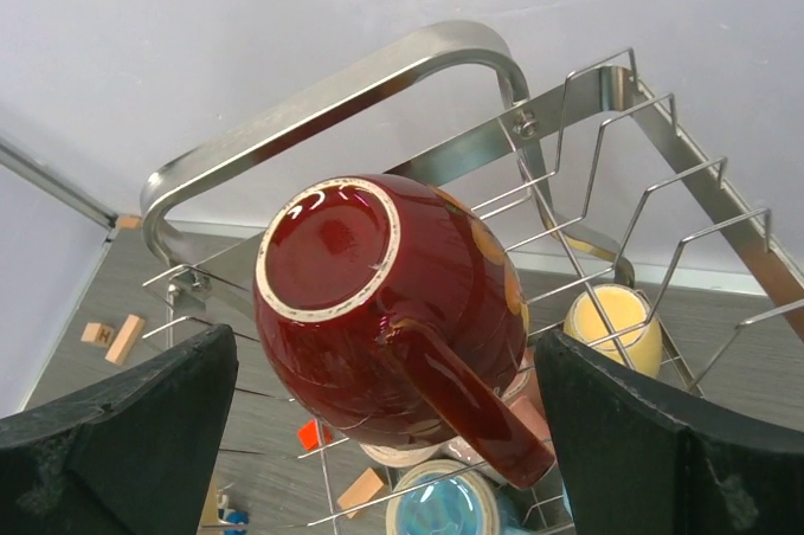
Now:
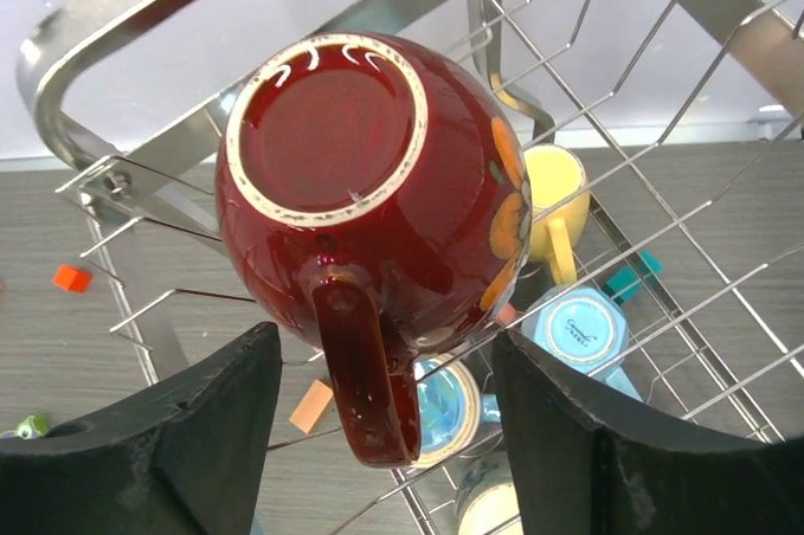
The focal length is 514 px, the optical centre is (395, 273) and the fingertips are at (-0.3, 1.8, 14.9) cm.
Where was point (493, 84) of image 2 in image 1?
[548, 226]
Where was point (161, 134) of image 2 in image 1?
[233, 247]
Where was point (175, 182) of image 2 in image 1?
[234, 287]
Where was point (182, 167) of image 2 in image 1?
[247, 274]
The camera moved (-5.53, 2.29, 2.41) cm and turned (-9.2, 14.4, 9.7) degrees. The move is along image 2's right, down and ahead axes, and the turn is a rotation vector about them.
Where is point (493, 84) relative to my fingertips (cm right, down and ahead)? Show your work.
Match in image 1: (548, 226)
Lens distortion: small
Corrected for the turn = (548, 226) rotated by (9.2, -14.4, -9.7) degrees = (401, 130)
Shift in x = 401 - 493 = -92 px
Pixels from centre = 401 - 395 = 6 px
Depth = (focal length * move right - pixels from centre * move ahead) / shift = (514 * (-5.53) - 6 * 2.41) / (-92) = (-2842.42 - 14.46) / (-92) = -2856.88 / (-92) = 31.1 cm
Right of the camera = (x - centre x) * depth / focal length = (493 - 395) * 31.1 / 514 = 5.9 cm
Down from the camera = (y - centre y) * depth / focal length = (84 - 273) * 31.1 / 514 = -11.4 cm
Offset = (right, down, depth) - fingertips = (5.9, -11.4, 31.1) - (-0.3, 1.8, 14.9) = (6.2, -13.2, 16.2) cm
Between the fingers? no
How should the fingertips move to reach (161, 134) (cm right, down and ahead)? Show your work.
Match in image 1: (233, 247)
Lens distortion: small
Corrected for the turn = (233, 247) rotated by (9.2, -14.4, -9.7) degrees = (61, 198)
Shift in x = 61 - 161 = -100 px
Pixels from centre = 61 - 395 = -334 px
Depth = (focal length * move right - pixels from centre * move ahead) / shift = (514 * (-5.53) - (-334) * 2.41) / (-100) = (-2842.42 - (-804.94)) / (-100) = -2037.48 / (-100) = 20.4 cm
Right of the camera = (x - centre x) * depth / focal length = (161 - 395) * 20.4 / 514 = -9.3 cm
Down from the camera = (y - centre y) * depth / focal length = (134 - 273) * 20.4 / 514 = -5.5 cm
Offset = (right, down, depth) - fingertips = (-9.3, -5.5, 20.4) - (-0.3, 1.8, 14.9) = (-9.0, -7.3, 5.5) cm
Between the fingers? no
